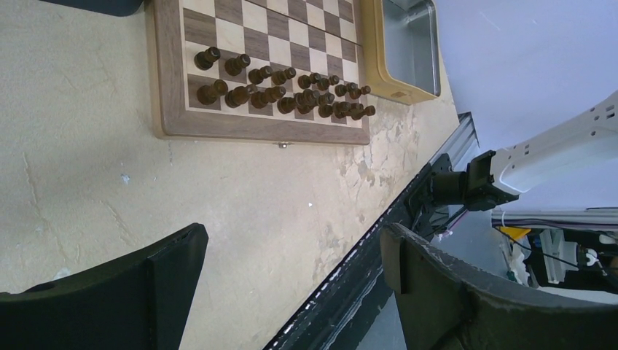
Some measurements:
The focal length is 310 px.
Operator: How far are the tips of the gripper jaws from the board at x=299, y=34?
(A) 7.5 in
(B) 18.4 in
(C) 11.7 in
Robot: (C) 11.7 in
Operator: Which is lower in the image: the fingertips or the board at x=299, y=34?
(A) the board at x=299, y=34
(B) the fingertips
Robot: (B) the fingertips
